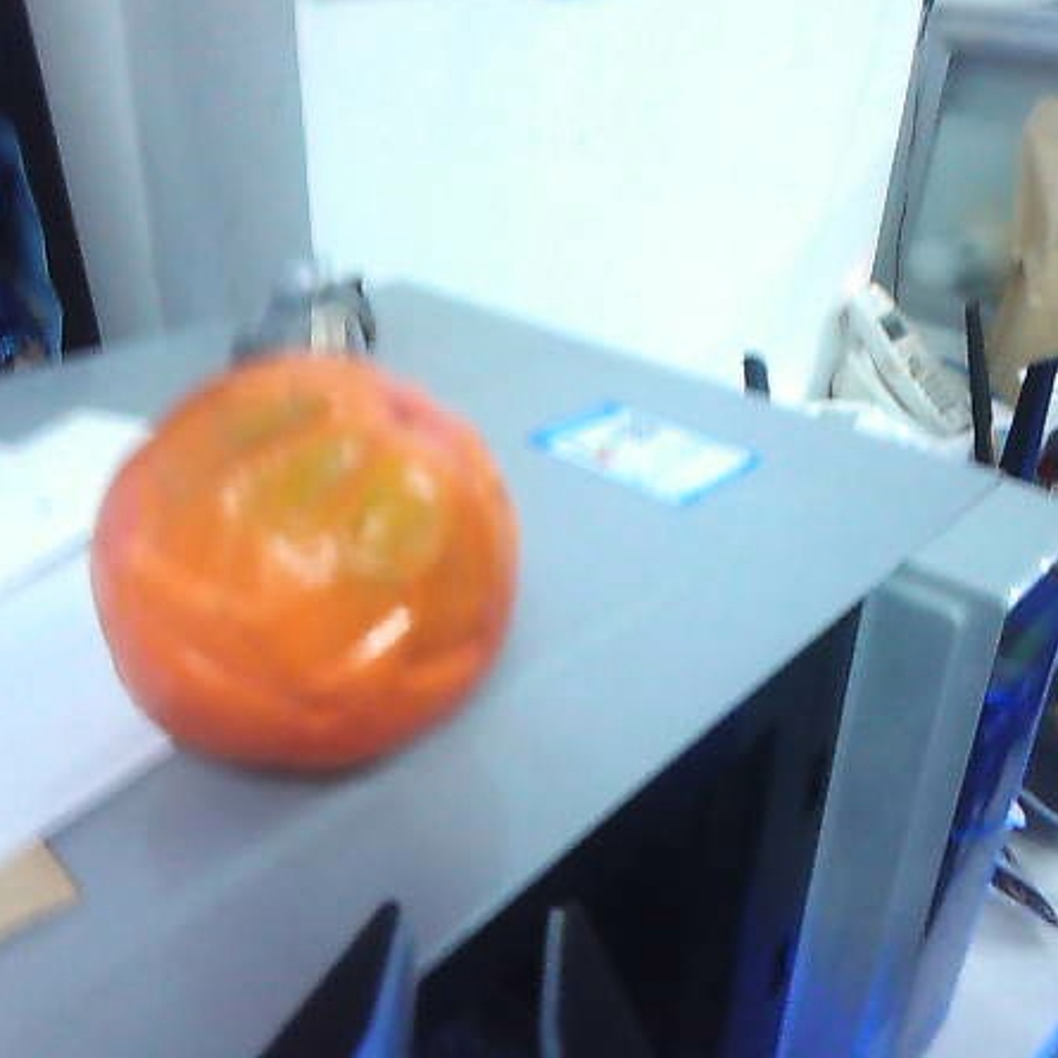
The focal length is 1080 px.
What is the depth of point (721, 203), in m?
0.802
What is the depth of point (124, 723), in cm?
21.3
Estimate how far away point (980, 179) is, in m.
1.083
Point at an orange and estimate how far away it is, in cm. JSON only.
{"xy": [305, 557], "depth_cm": 17.4}
